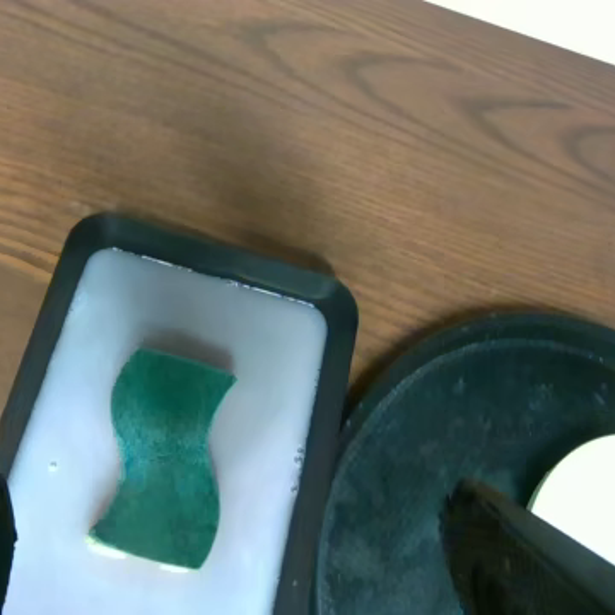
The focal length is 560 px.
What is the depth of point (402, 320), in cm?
39.8
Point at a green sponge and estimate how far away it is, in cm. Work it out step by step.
Position in the image: (159, 523)
Edges: (150, 557), (180, 358)
Span in pixels = √((180 − 150)² + (557 − 358)²) = 201 px
Physical span ≈ 11.2 cm
Distance from the camera = focal length × physical span ÷ span in pixels = 560 × 11.2 ÷ 201 = 31.2 cm
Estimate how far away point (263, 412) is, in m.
0.360
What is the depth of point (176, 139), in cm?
41.4
